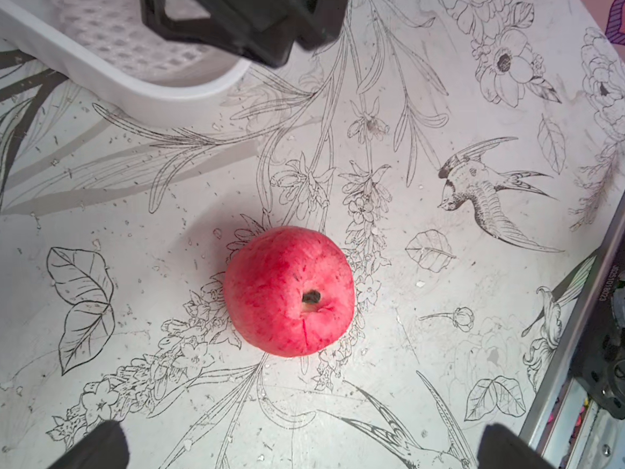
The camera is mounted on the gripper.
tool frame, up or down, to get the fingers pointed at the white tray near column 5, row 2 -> For pointing at the white tray near column 5, row 2, the required vertical shift in the end effector's frame is up.
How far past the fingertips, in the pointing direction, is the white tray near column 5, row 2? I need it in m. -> Estimated 0.123 metres.
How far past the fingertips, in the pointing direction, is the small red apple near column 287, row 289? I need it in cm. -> Estimated 8.5 centimetres.
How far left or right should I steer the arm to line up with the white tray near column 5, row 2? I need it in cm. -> 13.1 centimetres to the left to line up with the white tray near column 5, row 2.
